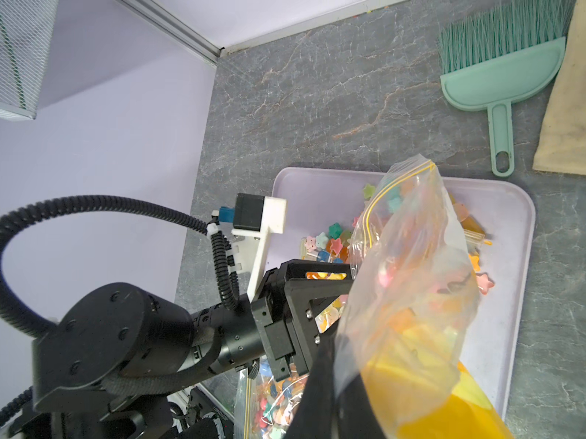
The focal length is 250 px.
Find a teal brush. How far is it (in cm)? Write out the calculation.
Location: (501, 51)
Endpoints: (438, 45), (539, 90)
Apparent size = sqrt((539 - 438)^2 + (90 - 45)^2) = 111 px
Actual size: about 13.3 cm
Distance from the camera = focal length * actual size / apparent size = 250 * 13.3 / 111 = 30.0 cm
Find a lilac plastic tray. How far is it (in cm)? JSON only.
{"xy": [323, 194], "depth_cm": 39.6}
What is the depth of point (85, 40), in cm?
46.5
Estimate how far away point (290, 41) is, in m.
0.488
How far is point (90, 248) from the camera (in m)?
0.522
